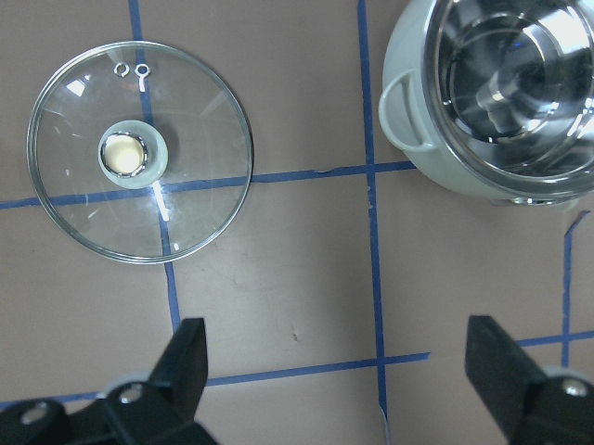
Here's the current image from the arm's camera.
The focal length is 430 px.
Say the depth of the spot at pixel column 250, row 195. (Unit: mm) 487
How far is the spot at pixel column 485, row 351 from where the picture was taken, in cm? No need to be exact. 13
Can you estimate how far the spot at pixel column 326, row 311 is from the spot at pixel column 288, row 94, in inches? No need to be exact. 10
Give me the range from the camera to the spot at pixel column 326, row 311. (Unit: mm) 514
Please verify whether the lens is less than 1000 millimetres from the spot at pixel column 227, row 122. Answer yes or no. yes
